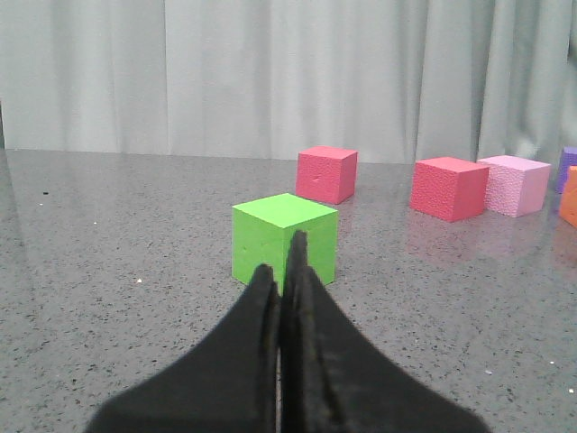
Operator: The surface at (499, 350) or the surface at (512, 310): which one is nearer the camera? Reply in plain English.
Robot: It's the surface at (499, 350).
Operator: How far does the surface at (485, 383) lie from the point of view of this shot in mm? No need to be exact. Reply in plain English.
Robot: It's about 253 millimeters away.
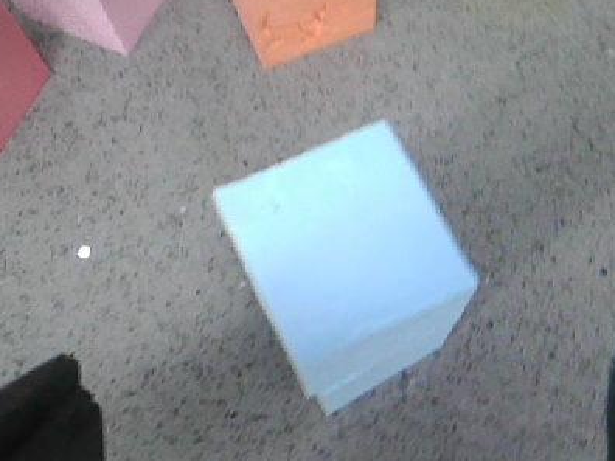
Operator: The surface at (118, 246) or the surface at (300, 284): which one is nearer the camera? Reply in plain English.
Robot: It's the surface at (300, 284).
Operator: How far does the surface at (555, 418) lie from the point of view of this shot in mm? No need to be exact. Reply in plain English.
Robot: It's about 314 millimeters away.
